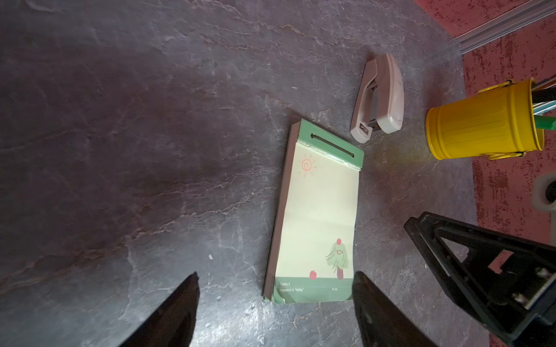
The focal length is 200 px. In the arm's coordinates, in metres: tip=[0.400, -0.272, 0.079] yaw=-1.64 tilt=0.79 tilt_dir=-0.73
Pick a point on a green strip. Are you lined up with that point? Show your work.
Green strip: at (313, 135)
Going straight down, the gripper lands at: (230, 251)
Error right in the image ≈ 0.070 m
Error up in the image ≈ 0.093 m
Image right, in the arm's axes = (cos(yaw), sin(yaw)) = (cos(-1.64), sin(-1.64)) = (-0.069, -0.998)
Image up, in the arm's axes = (-sin(yaw), cos(yaw)) = (0.998, -0.069)
Move = error right * image right + error up * image up = 0.070 * (-0.069, -0.998) + 0.093 * (0.998, -0.069) = (0.088, -0.076) m
Target = tip + move = (0.400, -0.272) + (0.088, -0.076) = (0.488, -0.348) m
Distance to move = sqrt(0.088^2 + (-0.076)^2) = 0.116 m
Lined up (within 0.02 m)? 0.116 >= 0.02, so no
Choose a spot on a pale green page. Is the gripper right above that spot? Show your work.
Pale green page: at (321, 204)
Going straight down, the gripper lands at: (230, 251)
Error right in the image ≈ 0.083 m
Error up in the image ≈ 0.033 m
Image right, in the arm's axes = (cos(yaw), sin(yaw)) = (cos(-1.64), sin(-1.64)) = (-0.069, -0.998)
Image up, in the arm's axes = (-sin(yaw), cos(yaw)) = (0.998, -0.069)
Move = error right * image right + error up * image up = 0.083 * (-0.069, -0.998) + 0.033 * (0.998, -0.069) = (0.027, -0.085) m
Target = tip + move = (0.400, -0.272) + (0.027, -0.085) = (0.427, -0.357) m
Distance to move = sqrt(0.027^2 + (-0.085)^2) = 0.089 m
Lined up (within 0.02 m)? 0.089 >= 0.02, so no
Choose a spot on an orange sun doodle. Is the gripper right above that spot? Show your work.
Orange sun doodle: at (307, 164)
Going straight down, the gripper lands at: (230, 251)
Error right in the image ≈ 0.065 m
Error up in the image ≈ 0.068 m
Image right, in the arm's axes = (cos(yaw), sin(yaw)) = (cos(-1.64), sin(-1.64)) = (-0.069, -0.998)
Image up, in the arm's axes = (-sin(yaw), cos(yaw)) = (0.998, -0.069)
Move = error right * image right + error up * image up = 0.065 * (-0.069, -0.998) + 0.068 * (0.998, -0.069) = (0.063, -0.070) m
Target = tip + move = (0.400, -0.272) + (0.063, -0.070) = (0.463, -0.342) m
Distance to move = sqrt(0.063^2 + (-0.070)^2) = 0.094 m
Lined up (within 0.02 m)? 0.094 >= 0.02, so no
